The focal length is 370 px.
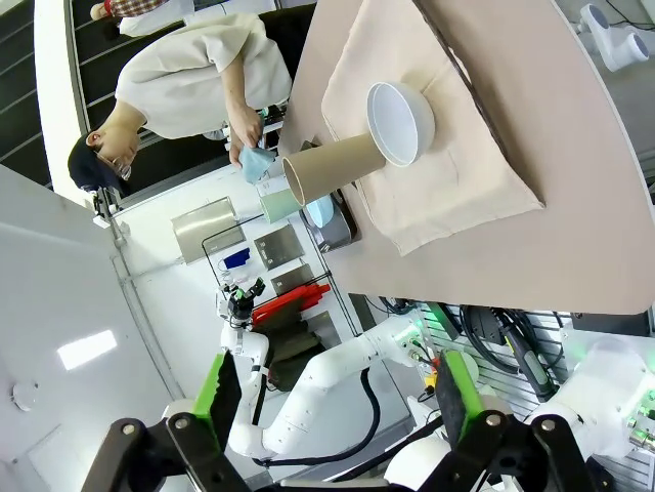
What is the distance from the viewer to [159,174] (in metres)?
4.45

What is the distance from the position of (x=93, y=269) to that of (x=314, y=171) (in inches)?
156.51

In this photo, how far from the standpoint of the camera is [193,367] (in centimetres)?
458.3

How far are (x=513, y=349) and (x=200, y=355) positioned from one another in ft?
15.13

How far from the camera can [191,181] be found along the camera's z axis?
4.58 meters

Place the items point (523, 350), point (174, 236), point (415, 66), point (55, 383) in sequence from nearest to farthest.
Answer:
point (415, 66), point (523, 350), point (55, 383), point (174, 236)

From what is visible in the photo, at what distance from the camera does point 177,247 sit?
14.887 ft

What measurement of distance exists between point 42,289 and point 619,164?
365.0 cm

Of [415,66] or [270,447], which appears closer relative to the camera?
[415,66]

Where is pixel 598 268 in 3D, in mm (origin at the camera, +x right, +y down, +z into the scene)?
(266, 15, 300)

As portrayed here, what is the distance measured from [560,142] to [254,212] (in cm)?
469.3

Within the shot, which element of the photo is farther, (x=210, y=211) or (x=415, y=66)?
(x=210, y=211)

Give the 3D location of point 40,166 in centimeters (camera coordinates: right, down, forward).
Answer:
(-349.3, -104.3, 344.1)

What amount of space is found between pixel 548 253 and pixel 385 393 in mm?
4651

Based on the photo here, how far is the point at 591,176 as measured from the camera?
0.891ft

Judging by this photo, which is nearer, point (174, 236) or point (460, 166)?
point (460, 166)

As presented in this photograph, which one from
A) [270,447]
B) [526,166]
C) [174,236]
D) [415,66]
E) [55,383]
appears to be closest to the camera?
[526,166]

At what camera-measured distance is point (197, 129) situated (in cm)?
111.6

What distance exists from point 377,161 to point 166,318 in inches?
180.43

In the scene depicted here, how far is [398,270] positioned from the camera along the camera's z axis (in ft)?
2.57

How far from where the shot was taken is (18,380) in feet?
6.18

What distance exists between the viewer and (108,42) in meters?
3.71

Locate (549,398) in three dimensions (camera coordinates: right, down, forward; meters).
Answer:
(0.422, 0.278, 0.587)
